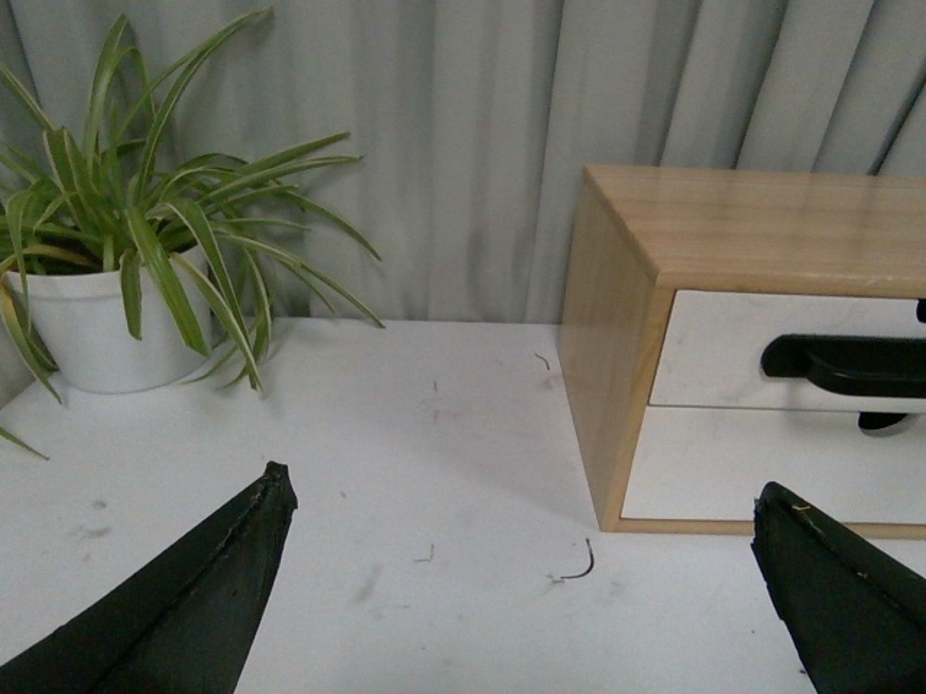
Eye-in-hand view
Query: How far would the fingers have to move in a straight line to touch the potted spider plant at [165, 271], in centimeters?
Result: 43.7 centimeters.
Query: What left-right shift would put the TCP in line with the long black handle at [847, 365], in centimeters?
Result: Right 20.8 centimeters.
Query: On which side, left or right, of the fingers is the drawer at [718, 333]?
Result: Right.
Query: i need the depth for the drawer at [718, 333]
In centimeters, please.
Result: 33.5 centimeters.
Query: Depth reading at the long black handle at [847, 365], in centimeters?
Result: 32.3 centimeters.
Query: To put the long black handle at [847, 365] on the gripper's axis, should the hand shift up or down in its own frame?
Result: Down.
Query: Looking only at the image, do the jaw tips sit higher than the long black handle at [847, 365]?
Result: No.
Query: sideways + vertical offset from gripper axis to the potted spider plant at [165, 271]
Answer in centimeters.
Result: Left 24.3 centimeters, then down 9.9 centimeters.
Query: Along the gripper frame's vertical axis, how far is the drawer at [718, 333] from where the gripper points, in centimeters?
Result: Down 8.7 centimeters.
